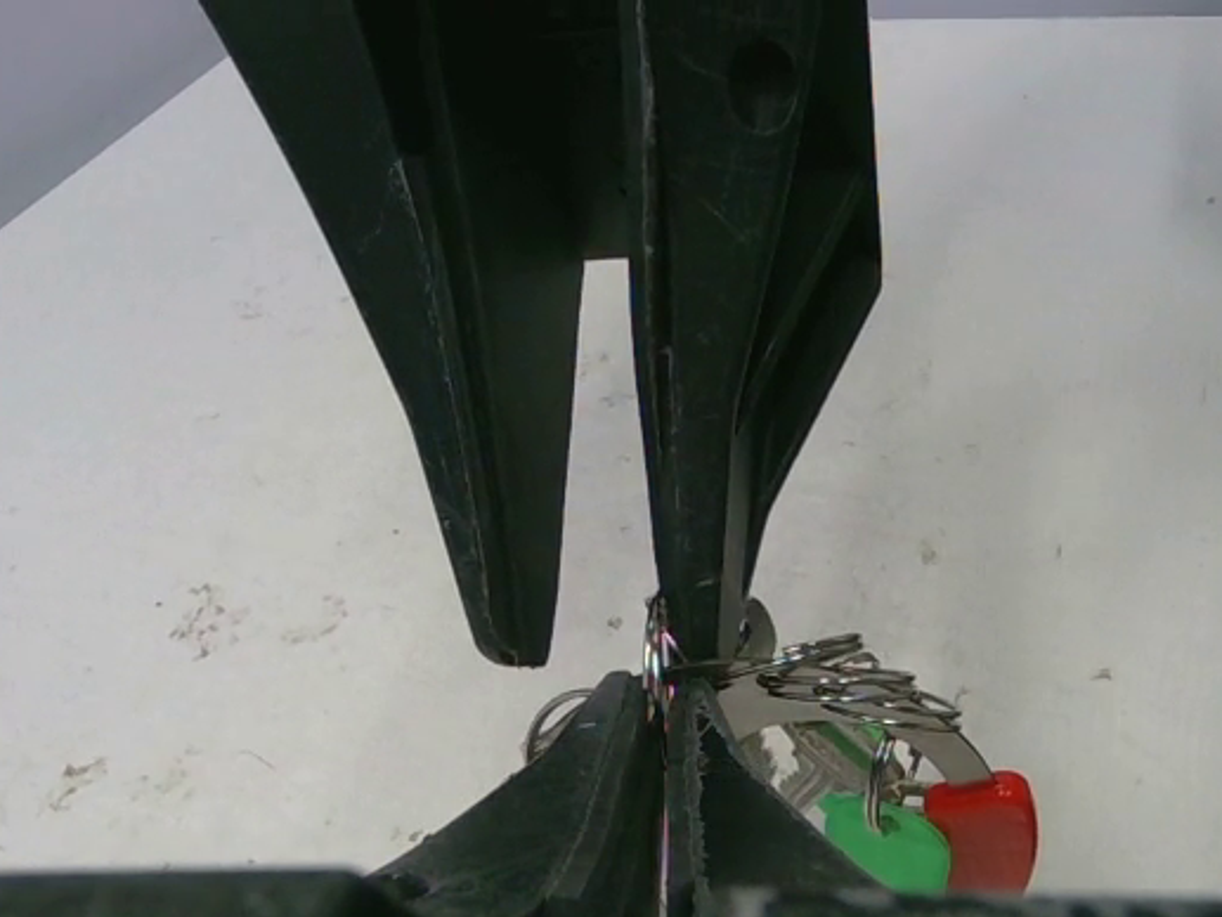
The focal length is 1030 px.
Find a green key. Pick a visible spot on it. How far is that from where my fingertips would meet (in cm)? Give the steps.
Where the fingertips would meet: at (661, 696), depth: about 14.9 cm
Green key: at (899, 852), depth: about 16.7 cm
Ahead = object depth - fingertip depth = 16.7 - 14.9 = 1.8 cm
Right of the fingertips: about 3.8 cm
Down from the fingertips: about 2.8 cm
Straight-line distance = sqrt(ahead^2 + right^2 + down^2) = sqrt(1.8^2 + 3.8^2 + 2.8^2) = 5.1 cm
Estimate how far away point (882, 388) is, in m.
0.407
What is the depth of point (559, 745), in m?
0.112
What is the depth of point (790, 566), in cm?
35.4
